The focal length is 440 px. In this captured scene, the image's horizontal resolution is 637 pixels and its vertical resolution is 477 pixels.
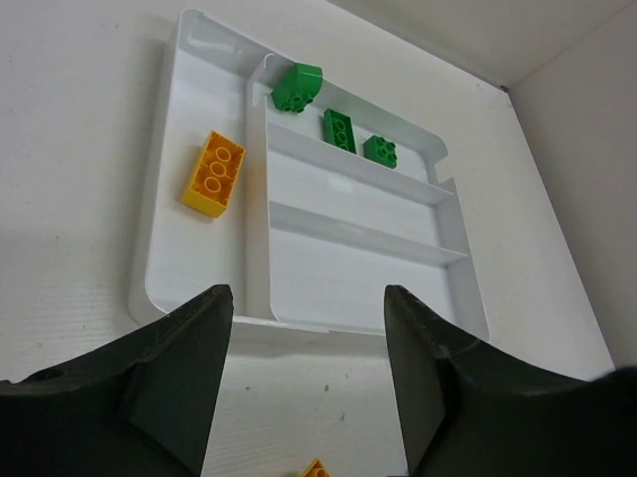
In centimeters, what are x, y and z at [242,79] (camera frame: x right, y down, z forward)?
(-7.4, -15.6, 43.5)

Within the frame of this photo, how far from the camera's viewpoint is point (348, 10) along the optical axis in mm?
629

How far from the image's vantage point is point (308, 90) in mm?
431

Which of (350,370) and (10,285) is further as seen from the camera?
(350,370)

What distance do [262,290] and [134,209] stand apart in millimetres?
109

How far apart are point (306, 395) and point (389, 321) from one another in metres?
0.228

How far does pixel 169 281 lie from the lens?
31.2 cm

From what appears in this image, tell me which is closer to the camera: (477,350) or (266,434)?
(477,350)

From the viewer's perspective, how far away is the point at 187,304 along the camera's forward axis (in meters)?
0.123

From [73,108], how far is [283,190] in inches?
6.88

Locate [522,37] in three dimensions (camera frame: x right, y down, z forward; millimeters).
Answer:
(361, -355, 766)

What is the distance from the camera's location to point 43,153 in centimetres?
29.9

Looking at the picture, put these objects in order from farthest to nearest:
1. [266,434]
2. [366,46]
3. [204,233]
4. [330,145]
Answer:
[366,46], [330,145], [204,233], [266,434]

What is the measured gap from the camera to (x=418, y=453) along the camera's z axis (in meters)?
0.099

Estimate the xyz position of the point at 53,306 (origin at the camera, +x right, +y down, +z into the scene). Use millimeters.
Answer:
(-159, 41, 266)

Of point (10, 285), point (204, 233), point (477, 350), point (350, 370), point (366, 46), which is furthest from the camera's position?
point (366, 46)

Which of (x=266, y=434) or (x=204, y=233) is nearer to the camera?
(x=266, y=434)

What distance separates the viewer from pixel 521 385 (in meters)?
0.063

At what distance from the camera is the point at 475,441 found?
61 millimetres

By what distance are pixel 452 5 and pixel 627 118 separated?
0.353m

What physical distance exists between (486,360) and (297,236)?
317 mm

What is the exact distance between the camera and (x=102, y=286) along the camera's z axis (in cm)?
28.6

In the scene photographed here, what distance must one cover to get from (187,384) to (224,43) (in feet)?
1.224
